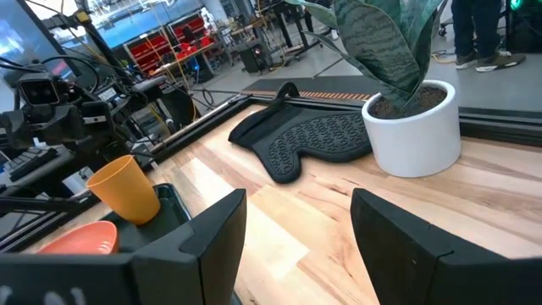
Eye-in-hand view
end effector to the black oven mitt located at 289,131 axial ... 38.8 centimetres
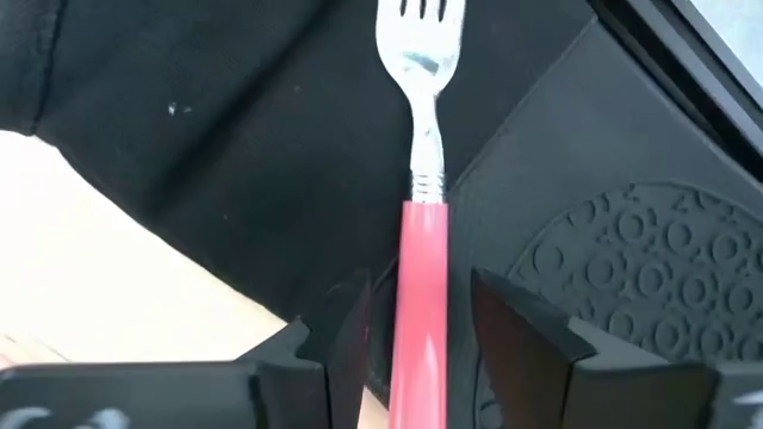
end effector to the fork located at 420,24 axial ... 3.3 centimetres
